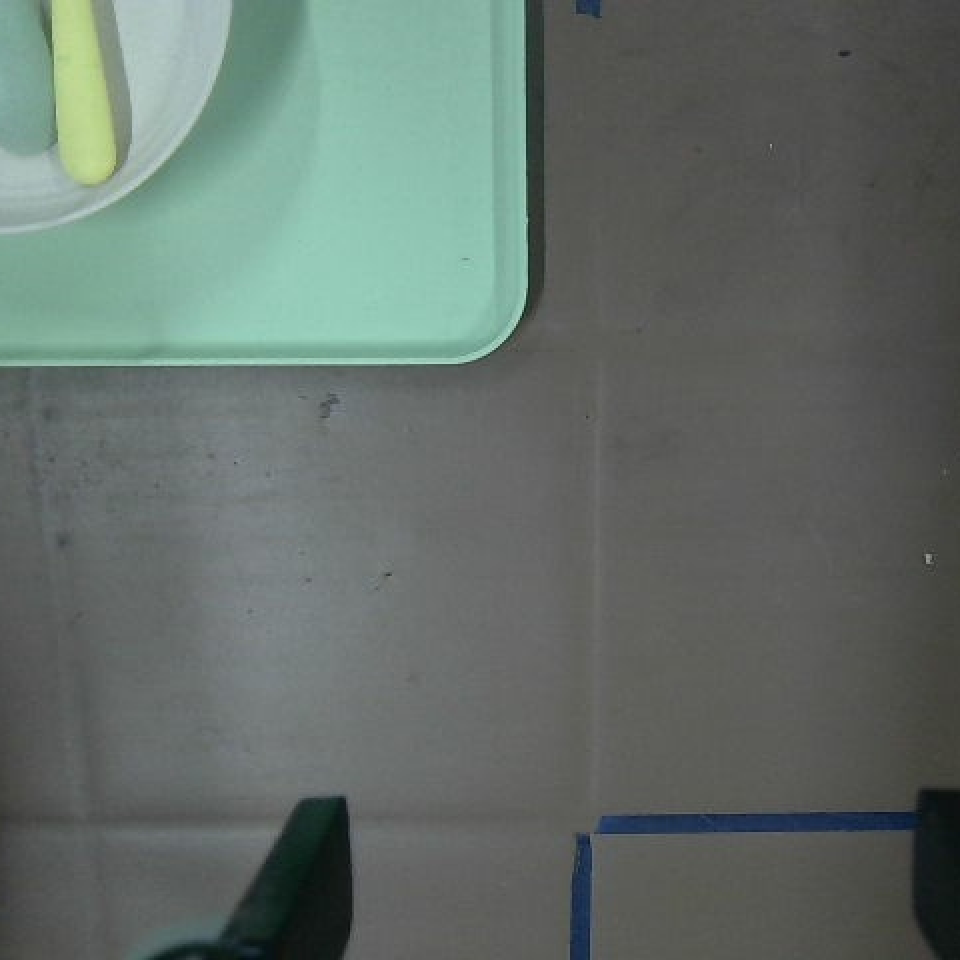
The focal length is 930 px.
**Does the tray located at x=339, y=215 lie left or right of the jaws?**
Left

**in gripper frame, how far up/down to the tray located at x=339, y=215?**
5.7 inches up

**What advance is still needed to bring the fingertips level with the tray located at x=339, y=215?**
10.2 inches

